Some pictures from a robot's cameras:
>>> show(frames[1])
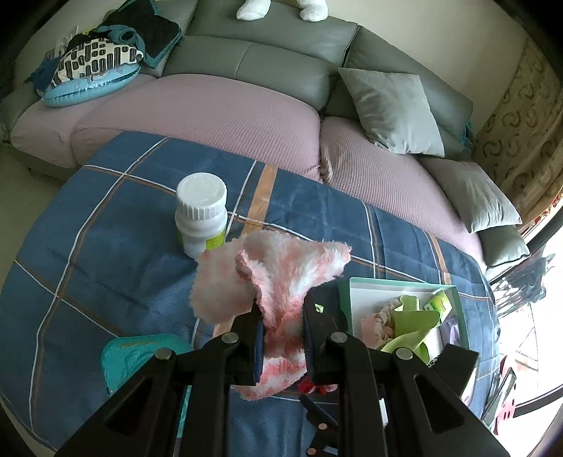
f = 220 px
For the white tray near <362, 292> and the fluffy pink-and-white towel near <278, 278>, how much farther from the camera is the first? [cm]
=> 19.1 cm.
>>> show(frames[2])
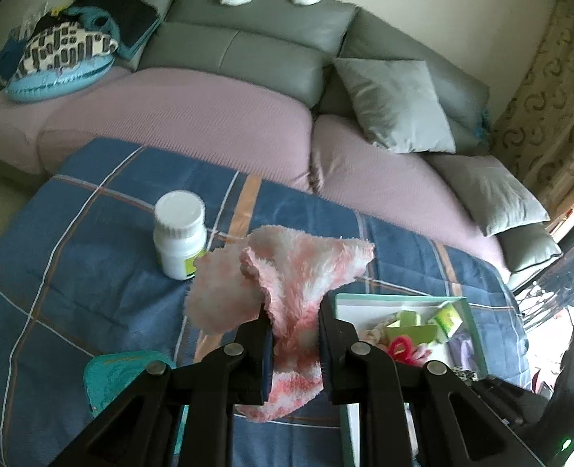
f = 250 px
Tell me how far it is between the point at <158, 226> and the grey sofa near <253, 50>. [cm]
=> 84.9 cm.
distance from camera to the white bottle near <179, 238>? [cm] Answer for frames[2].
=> 22.5 cm.
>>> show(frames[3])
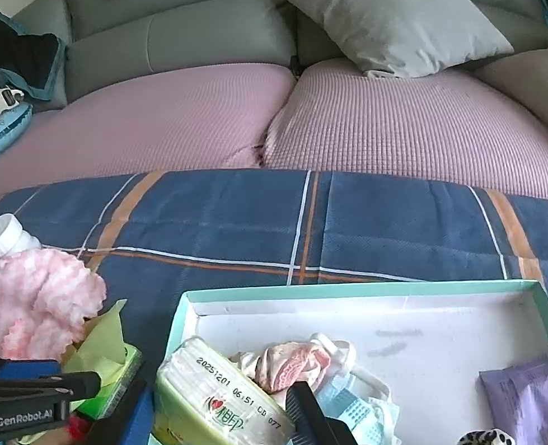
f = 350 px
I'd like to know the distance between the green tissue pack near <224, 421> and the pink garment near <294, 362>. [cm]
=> 10.9 cm.
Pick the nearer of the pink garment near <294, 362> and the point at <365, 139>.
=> The pink garment near <294, 362>.
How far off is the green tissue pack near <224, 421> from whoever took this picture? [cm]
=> 9.0 cm.
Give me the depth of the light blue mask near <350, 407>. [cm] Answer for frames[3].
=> 16.8 cm.
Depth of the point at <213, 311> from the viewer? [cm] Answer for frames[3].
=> 25.6 cm.
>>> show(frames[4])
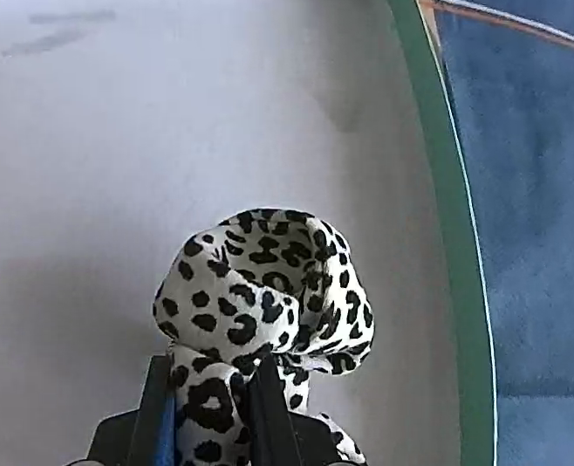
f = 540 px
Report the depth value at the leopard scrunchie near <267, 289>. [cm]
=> 11.3 cm.
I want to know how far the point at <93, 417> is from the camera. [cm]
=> 14.9 cm.
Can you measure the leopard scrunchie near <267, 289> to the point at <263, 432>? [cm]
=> 3.3 cm.
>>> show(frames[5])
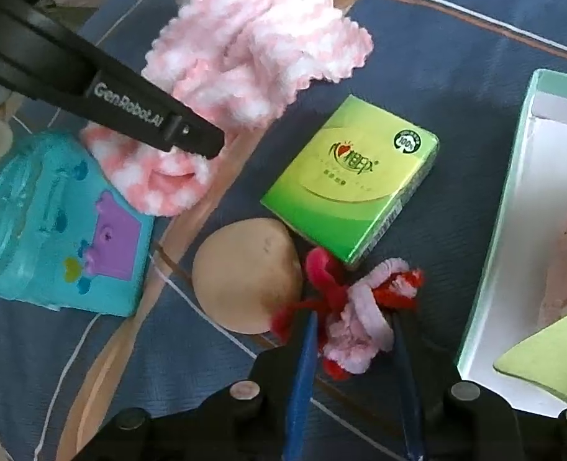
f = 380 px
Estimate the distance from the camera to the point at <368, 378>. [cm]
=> 13.7 cm.
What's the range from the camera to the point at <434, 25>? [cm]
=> 18.4 cm.
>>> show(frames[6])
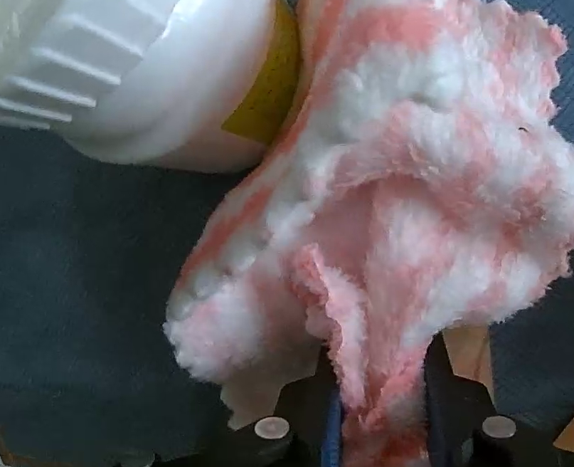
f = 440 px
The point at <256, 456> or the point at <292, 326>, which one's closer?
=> The point at <256, 456>.
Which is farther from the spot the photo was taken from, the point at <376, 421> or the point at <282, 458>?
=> The point at <376, 421>.
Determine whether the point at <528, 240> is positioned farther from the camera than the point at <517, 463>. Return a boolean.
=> True
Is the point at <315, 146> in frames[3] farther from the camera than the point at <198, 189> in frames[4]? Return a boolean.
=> True
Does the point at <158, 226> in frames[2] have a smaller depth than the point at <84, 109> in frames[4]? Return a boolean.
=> False
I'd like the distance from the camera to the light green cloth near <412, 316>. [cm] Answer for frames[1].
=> 23.3 cm.
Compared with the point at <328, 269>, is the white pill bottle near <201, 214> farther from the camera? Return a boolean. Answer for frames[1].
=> True
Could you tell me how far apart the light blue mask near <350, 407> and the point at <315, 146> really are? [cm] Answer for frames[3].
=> 36.4 cm.
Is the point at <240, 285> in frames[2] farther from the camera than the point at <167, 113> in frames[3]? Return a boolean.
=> False
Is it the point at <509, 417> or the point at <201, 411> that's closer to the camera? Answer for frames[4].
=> The point at <201, 411>.
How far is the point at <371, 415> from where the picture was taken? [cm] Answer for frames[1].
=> 4.0 cm.
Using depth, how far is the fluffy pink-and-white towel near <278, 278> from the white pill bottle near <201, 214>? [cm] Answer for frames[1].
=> 12.0 cm.
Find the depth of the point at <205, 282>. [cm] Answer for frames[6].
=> 10.3 cm.
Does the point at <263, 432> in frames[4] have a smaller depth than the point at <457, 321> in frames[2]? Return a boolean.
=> True
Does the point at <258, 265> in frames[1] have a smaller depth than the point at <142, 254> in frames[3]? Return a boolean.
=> True
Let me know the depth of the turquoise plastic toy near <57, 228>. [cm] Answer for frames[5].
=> 14.5 cm.
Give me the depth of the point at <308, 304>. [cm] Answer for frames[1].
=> 10.2 cm.
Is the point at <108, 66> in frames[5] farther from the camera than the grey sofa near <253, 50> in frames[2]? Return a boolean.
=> False
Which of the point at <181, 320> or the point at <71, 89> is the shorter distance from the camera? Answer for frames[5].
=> The point at <71, 89>.
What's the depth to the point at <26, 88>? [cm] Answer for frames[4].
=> 17.8 cm.
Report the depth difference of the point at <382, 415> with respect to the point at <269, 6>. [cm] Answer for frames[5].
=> -5.1 cm.
